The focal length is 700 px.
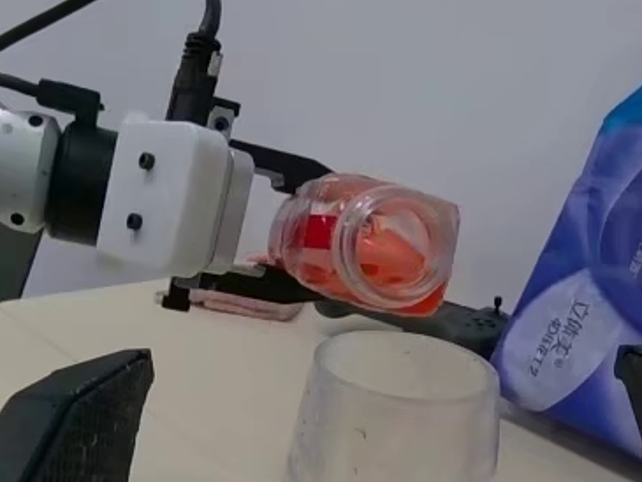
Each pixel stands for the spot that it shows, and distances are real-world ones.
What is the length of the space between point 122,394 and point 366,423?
0.131m

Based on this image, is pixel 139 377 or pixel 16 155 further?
pixel 16 155

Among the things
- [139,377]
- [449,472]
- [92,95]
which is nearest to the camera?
[139,377]

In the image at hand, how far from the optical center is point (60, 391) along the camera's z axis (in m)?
0.077

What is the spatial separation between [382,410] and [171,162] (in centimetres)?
10.5

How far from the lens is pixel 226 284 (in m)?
0.272

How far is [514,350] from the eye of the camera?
1.866 feet

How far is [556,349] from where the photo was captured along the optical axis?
0.548 m

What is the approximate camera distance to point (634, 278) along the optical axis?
21.12 inches

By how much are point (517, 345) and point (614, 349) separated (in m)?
0.078

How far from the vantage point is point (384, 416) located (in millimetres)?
205

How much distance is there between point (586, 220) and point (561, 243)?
27 mm

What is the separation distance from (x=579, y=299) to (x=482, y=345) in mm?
106

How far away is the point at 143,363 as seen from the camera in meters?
0.096

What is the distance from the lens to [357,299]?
0.248 metres

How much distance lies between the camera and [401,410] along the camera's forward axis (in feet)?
0.668

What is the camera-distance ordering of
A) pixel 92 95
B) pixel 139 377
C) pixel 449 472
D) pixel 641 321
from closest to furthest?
pixel 139 377 → pixel 449 472 → pixel 92 95 → pixel 641 321

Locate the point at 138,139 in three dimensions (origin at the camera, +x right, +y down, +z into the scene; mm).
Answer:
(-61, -33, 236)

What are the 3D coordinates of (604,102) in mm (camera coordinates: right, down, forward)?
(273, -132, 682)

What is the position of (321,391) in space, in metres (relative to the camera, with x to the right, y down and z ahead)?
(0.000, 0.048, 0.218)

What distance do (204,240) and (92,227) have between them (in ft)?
0.209

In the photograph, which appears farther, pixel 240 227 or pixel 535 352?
pixel 535 352

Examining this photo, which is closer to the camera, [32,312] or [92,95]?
[92,95]
